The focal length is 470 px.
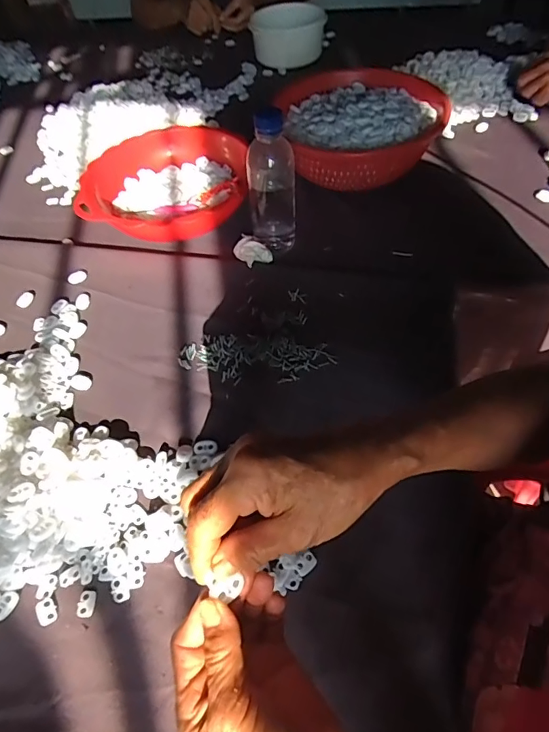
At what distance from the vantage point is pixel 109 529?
0.404 meters

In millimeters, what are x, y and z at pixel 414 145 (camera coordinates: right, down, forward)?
(184, -290, 615)

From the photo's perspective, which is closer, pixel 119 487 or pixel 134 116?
pixel 119 487

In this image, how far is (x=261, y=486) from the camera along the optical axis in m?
0.235

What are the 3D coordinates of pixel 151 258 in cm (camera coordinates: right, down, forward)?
(-16.4, -14.3, 62.2)

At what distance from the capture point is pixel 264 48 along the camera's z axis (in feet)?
3.295

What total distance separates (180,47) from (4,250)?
855 mm

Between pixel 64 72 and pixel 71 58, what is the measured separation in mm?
55

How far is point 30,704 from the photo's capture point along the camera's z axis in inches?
13.15

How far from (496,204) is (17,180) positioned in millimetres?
780

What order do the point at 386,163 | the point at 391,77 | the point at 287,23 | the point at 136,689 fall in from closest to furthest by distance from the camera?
1. the point at 136,689
2. the point at 386,163
3. the point at 391,77
4. the point at 287,23

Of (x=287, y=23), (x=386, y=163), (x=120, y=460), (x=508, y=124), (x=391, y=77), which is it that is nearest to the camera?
(x=120, y=460)

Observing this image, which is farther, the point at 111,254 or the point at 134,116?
the point at 134,116

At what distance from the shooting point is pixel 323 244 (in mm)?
642

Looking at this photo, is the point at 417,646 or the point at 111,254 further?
the point at 111,254

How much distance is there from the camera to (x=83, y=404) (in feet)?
1.607

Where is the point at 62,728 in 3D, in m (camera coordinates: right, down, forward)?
(-0.147, 0.251, 0.324)

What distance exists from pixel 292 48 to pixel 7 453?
0.988m

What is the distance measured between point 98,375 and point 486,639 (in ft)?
1.397

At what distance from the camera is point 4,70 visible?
1.087 metres

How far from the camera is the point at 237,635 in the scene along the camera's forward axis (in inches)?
9.83

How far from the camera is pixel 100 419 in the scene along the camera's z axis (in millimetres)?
476

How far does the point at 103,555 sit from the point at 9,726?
0.121 metres
